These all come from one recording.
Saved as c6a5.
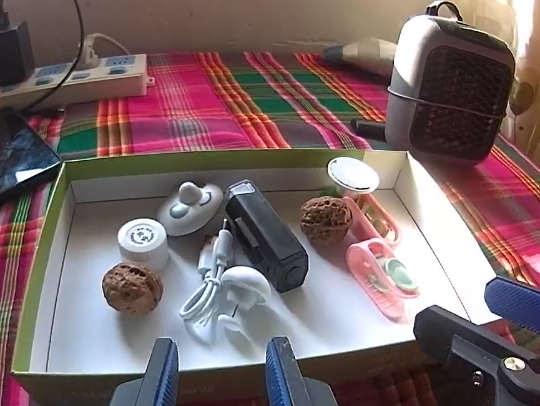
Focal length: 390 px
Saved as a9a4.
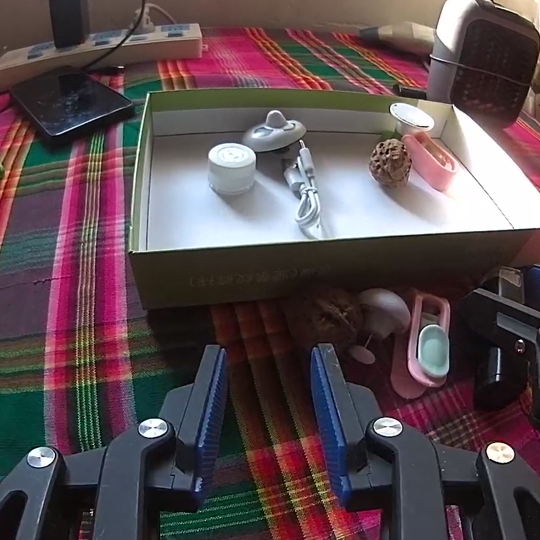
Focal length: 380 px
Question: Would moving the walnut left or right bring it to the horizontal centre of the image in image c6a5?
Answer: right

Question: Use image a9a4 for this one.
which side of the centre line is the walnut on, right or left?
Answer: right

